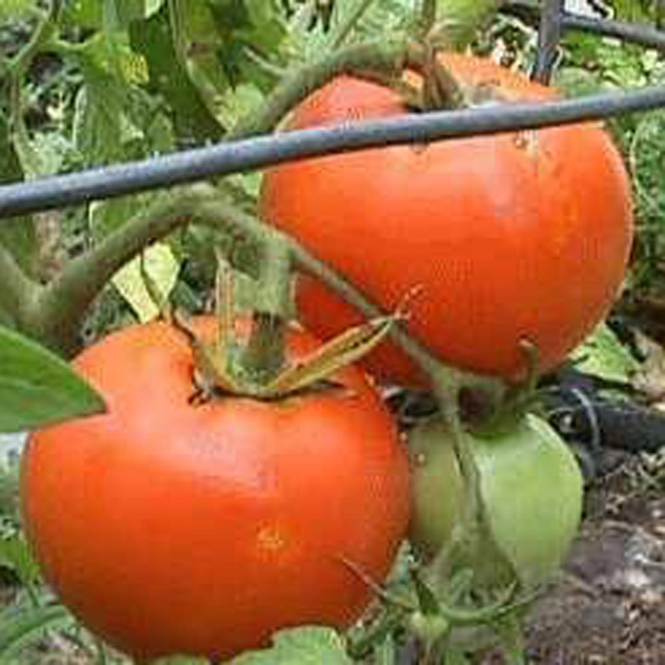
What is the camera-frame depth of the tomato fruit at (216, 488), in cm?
61.7
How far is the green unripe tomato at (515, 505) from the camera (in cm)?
63.9
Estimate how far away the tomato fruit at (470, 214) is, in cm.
62.1
